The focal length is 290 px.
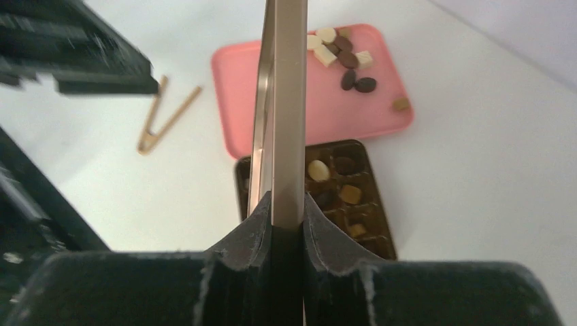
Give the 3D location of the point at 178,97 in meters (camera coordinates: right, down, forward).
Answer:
(-0.187, -0.110, 0.486)

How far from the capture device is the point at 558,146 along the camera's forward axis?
472 millimetres

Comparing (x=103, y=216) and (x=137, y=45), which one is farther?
(x=137, y=45)

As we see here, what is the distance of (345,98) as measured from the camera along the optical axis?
1.612ft

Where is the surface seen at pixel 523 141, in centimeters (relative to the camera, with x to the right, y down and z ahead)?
(37.9, -3.5, 47.3)

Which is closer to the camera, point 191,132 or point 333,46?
point 191,132

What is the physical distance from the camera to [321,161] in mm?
419

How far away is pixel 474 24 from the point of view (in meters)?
0.546

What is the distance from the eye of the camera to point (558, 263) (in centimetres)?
41.1

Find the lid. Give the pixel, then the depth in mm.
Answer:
(286, 102), 101 mm

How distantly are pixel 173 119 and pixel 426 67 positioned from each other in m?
0.444

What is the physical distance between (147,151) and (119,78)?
0.298 meters

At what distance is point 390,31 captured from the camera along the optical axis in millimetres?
543

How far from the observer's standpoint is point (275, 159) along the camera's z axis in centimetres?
10.0

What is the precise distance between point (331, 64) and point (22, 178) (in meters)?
0.517

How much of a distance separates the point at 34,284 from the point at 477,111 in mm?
581

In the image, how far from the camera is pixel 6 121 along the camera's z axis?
464 mm
